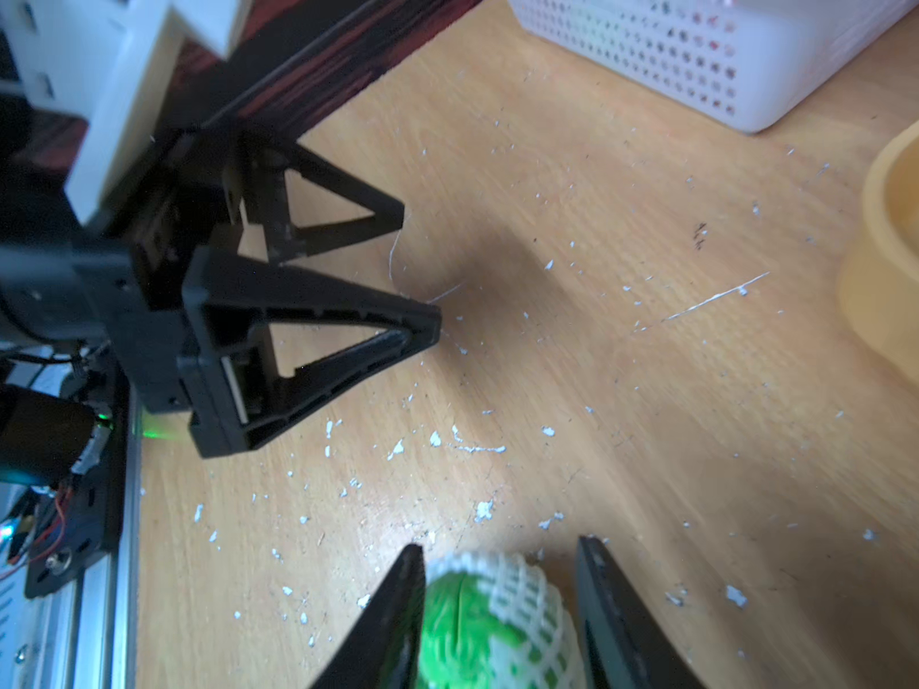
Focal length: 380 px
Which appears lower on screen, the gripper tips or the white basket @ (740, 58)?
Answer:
the gripper tips
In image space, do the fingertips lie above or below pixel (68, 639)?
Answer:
above
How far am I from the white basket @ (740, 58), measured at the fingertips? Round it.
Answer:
approx 10 inches
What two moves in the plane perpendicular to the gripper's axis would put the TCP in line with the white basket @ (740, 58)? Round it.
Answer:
right: 5 inches, then up: 5 inches
